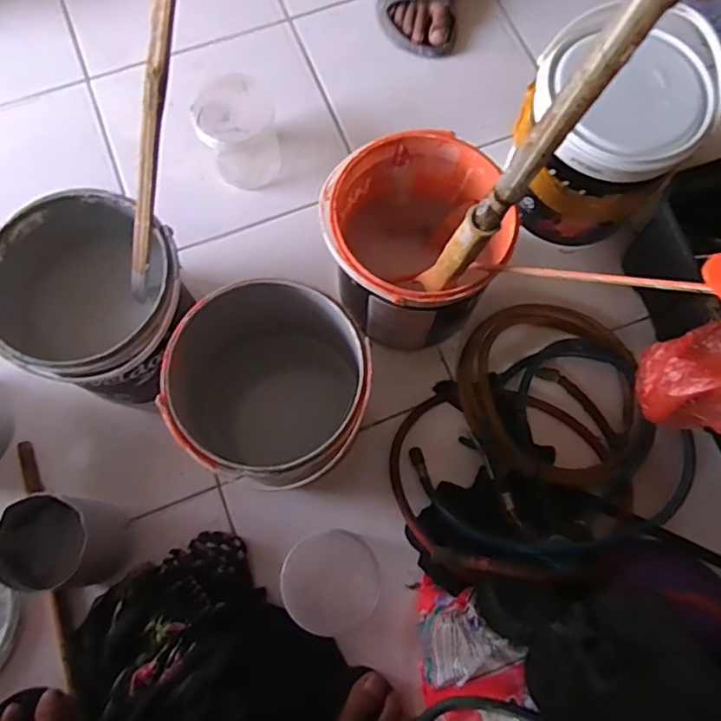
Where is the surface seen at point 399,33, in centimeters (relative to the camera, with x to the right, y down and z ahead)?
(5.5, -46.0, 81.0)

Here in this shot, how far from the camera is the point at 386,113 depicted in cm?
78.2

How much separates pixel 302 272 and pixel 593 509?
43.7cm

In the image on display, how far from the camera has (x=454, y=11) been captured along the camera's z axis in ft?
2.726

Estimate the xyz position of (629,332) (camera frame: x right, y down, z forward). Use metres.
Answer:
(0.332, -0.035, 0.710)

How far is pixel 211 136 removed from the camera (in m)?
0.671

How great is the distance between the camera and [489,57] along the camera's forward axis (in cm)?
81.4

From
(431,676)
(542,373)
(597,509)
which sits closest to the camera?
(431,676)

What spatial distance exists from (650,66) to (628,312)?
27.5cm

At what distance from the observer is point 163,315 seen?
52.5 cm

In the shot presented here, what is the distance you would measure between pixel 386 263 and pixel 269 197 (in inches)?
7.99

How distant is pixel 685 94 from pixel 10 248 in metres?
0.685

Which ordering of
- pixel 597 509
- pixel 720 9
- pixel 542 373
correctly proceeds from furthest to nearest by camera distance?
pixel 720 9 > pixel 542 373 > pixel 597 509

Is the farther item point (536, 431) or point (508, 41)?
point (508, 41)

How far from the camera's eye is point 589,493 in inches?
24.51

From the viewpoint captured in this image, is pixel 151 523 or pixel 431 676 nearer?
pixel 431 676

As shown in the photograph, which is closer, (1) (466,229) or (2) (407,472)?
(1) (466,229)

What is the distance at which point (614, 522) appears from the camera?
59.7 centimetres

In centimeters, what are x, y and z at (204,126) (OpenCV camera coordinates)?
(-18.2, -27.2, 66.9)

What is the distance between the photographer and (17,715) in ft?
1.825

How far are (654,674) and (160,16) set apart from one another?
68.1 centimetres

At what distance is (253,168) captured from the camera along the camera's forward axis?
2.481 ft

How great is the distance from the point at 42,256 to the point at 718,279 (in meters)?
0.594
